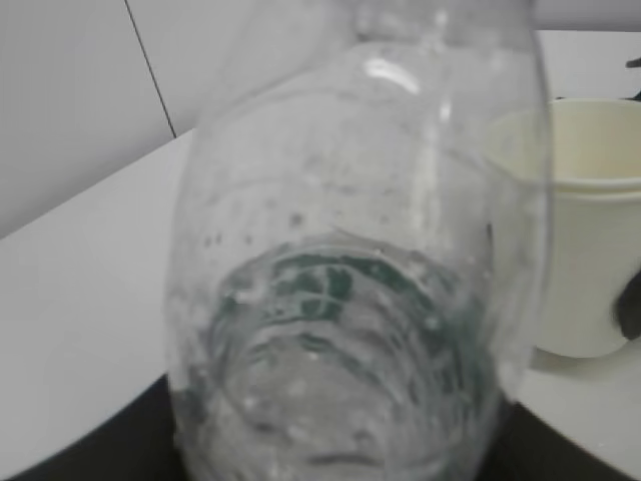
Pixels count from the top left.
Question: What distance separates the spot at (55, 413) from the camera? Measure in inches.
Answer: It's roughly 9.1 in from the lens.

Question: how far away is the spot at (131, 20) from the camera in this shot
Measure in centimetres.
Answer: I'd say 44.5 cm.

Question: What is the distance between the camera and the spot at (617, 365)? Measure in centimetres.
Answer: Around 20.9 cm.

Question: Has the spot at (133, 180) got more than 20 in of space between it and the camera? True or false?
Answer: False.

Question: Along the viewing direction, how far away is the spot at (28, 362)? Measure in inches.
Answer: Somewhere near 10.3 in.

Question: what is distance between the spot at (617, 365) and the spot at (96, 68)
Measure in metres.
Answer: Estimated: 0.433 m.

